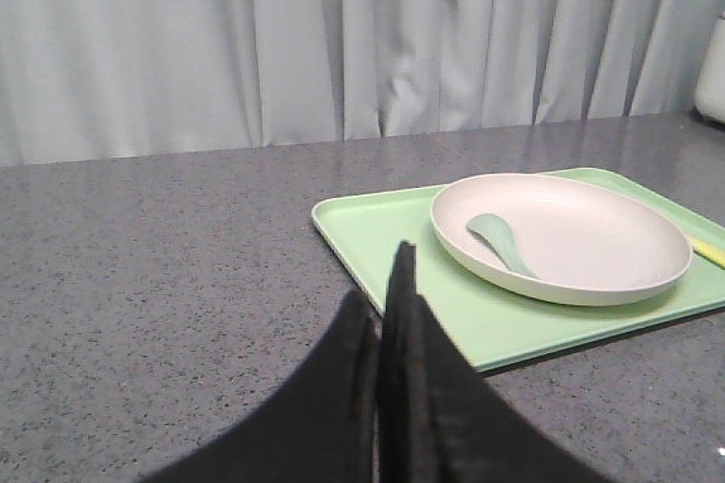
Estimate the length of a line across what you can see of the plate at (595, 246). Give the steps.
Physical size: about 21.2 cm
Edge pixels: (429, 211), (685, 268)
Apparent size = sqrt((685 - 429)^2 + (268 - 211)^2) = 262 px
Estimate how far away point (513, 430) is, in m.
0.07
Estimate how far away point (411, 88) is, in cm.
84.0
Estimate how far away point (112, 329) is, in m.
0.43
